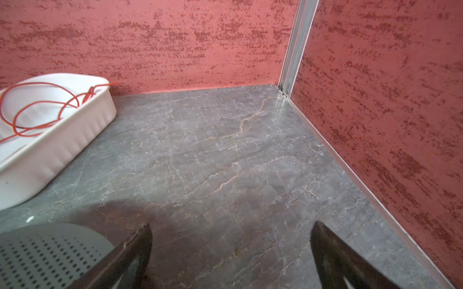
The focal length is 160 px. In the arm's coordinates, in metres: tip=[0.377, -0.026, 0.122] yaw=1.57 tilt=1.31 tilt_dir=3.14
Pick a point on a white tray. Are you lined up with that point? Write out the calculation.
White tray: at (42, 155)
Going straight down, the gripper lands at: (226, 278)
Offset right in the picture ≈ -0.239 m
Offset up in the picture ≈ 0.112 m
Picture right, in the arm's axes = (cos(yaw), sin(yaw)) = (cos(1.57), sin(1.57)) = (0.001, 1.000)
Picture up, in the arm's axes = (-sin(yaw), cos(yaw)) = (-1.000, 0.001)
Move = offset right × picture right + offset up × picture up = -0.239 × (0.001, 1.000) + 0.112 × (-1.000, 0.001) = (-0.112, -0.239) m
New position = tip + move = (0.377, -0.026) + (-0.112, -0.239) = (0.265, -0.265) m
Length of the move = √((-0.112)² + (-0.239)²) = 0.264 m
Lined up (within 0.02 m)? 0.264 ≥ 0.02, so no
